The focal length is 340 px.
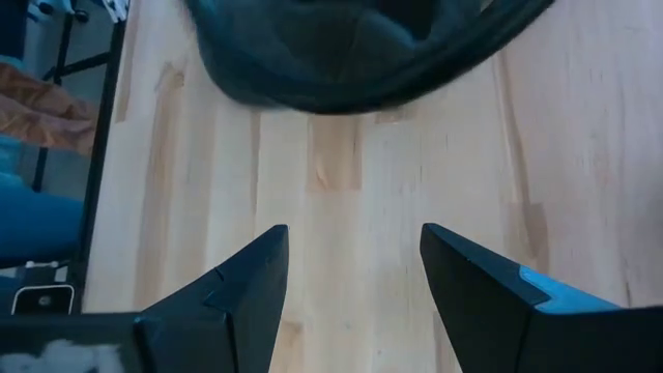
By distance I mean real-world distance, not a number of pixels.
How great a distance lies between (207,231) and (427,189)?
0.180 m

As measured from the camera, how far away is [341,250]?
23.7 cm

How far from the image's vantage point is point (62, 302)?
0.973 ft

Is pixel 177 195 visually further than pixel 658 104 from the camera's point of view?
Yes

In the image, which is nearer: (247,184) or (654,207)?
(654,207)

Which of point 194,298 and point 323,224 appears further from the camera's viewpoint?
point 323,224

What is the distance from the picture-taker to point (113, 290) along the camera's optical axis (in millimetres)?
306

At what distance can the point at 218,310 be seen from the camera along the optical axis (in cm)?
5.7

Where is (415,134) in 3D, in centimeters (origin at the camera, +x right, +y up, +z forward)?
(6.0, 3.6, 23.6)

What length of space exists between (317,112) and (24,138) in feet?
4.678

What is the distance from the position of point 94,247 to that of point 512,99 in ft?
1.251

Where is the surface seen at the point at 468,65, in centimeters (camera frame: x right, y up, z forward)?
(9.7, 8.3, 23.3)

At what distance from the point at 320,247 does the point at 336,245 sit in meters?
0.012

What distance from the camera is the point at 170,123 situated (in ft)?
1.072

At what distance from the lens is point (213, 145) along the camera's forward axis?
301 mm

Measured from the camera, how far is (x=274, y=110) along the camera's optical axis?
28.5 cm

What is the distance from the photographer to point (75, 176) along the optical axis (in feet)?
5.003

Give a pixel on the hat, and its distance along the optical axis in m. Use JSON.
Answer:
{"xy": [342, 52], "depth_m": 0.268}
